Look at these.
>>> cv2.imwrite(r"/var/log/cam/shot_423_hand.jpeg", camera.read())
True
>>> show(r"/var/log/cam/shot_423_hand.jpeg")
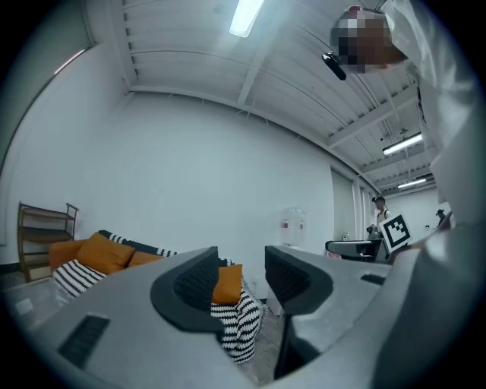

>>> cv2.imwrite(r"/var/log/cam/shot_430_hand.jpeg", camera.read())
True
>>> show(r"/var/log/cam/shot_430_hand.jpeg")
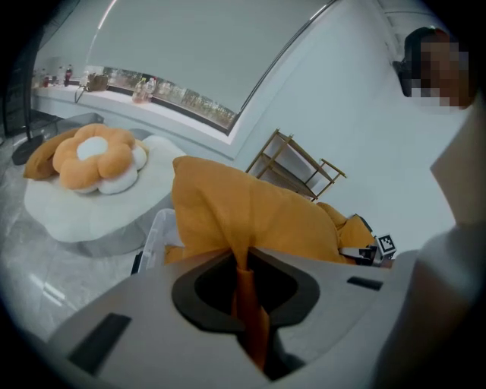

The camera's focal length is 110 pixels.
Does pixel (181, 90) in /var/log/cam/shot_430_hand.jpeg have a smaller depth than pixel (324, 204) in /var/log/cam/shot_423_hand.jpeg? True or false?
true
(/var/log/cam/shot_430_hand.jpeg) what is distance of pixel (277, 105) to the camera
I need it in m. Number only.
0.73
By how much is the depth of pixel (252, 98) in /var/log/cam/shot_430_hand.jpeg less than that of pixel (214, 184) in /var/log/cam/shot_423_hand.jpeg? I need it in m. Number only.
0.52
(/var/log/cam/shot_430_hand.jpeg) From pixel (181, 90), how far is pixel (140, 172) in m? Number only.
0.87
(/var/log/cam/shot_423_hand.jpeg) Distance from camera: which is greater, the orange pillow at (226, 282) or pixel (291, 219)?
pixel (291, 219)
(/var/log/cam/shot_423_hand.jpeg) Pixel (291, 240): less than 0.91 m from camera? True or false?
false
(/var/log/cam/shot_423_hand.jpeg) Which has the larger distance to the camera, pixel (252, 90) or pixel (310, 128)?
pixel (310, 128)
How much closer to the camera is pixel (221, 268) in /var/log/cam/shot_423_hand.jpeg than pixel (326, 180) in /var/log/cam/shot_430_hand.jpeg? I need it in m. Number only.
0.19
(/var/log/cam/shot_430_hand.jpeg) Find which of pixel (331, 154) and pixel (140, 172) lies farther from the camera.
pixel (331, 154)
